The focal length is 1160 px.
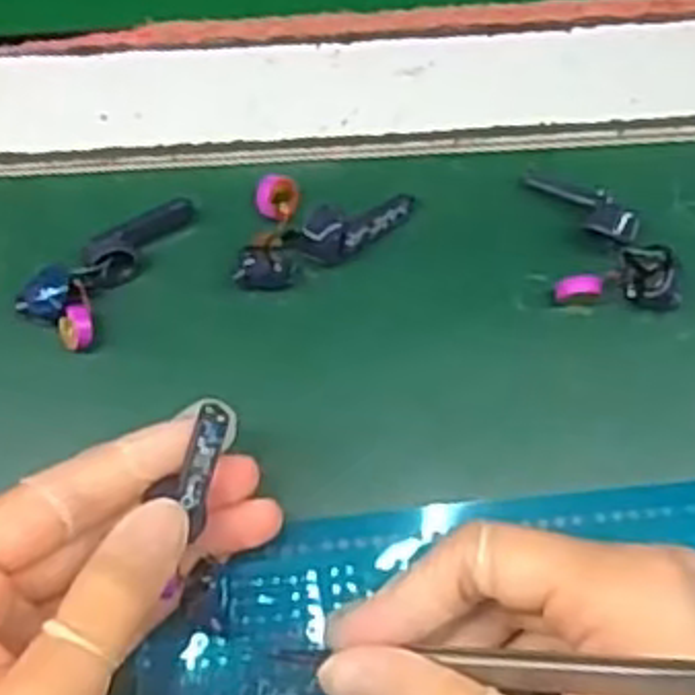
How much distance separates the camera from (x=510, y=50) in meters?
0.35

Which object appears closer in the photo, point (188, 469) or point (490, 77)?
point (188, 469)

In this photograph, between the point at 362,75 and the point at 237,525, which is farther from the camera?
the point at 362,75

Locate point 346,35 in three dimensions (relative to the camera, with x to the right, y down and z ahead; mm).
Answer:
(0, -94, 349)

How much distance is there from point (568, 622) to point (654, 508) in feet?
0.24

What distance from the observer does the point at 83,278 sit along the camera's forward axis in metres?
0.32

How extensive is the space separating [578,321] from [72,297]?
0.14 metres

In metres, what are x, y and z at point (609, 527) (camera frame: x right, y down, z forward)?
(0.069, 0.048, 0.311)

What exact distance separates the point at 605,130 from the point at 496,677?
0.550ft

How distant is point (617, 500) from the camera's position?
0.31 meters

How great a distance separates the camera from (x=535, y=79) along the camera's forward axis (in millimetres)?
345

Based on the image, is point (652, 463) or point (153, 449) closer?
point (153, 449)

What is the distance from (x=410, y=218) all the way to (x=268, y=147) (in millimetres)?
47

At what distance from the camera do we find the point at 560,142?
34.4 centimetres

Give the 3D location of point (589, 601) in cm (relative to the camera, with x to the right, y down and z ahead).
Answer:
(5.1, 5.4, 24.8)

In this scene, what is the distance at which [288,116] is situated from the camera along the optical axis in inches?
13.36

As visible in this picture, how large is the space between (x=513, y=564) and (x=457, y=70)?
0.16 m

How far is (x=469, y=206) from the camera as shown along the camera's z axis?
334mm

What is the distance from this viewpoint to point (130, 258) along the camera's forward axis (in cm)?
32.1

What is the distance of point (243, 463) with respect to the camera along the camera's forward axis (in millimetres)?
284

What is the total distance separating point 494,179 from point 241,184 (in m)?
0.07
